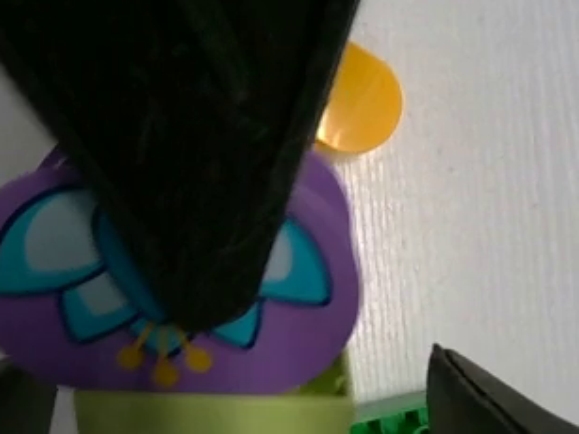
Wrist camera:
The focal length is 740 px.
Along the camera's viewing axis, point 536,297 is 0.32 m out.
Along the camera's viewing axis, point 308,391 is 0.12 m out.
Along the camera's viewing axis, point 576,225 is 0.32 m out.
